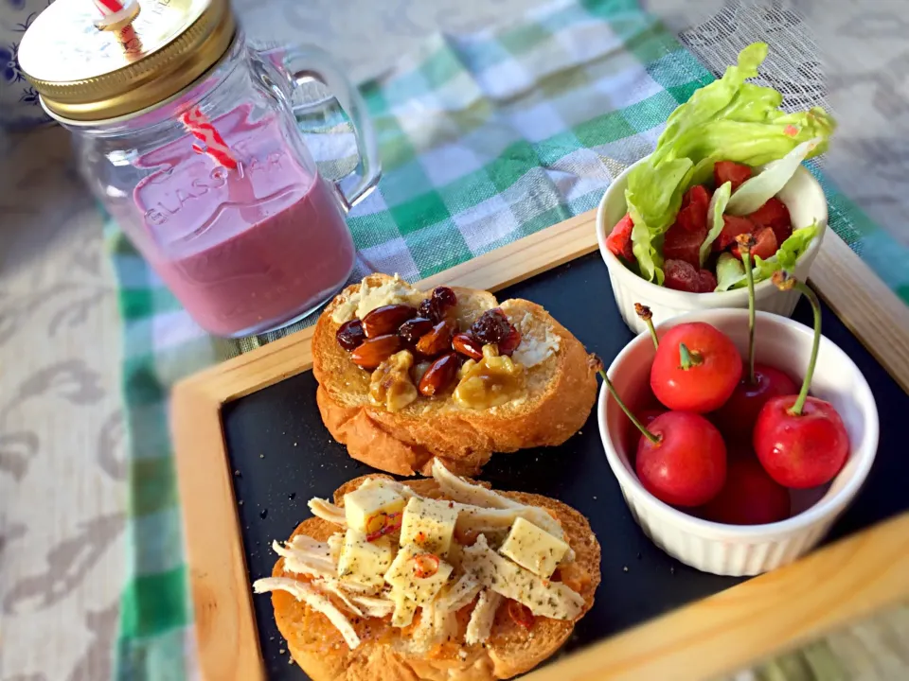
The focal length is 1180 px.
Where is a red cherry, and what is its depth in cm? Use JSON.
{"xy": [801, 424], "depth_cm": 30.5}
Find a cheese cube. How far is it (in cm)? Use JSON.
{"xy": [533, 548], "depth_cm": 31.9}
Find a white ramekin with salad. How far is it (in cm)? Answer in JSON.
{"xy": [716, 201], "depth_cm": 36.6}
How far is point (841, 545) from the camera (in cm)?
33.1
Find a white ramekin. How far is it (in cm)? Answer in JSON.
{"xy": [810, 502], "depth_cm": 32.3}
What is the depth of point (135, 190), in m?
0.391
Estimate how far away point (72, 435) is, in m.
0.453
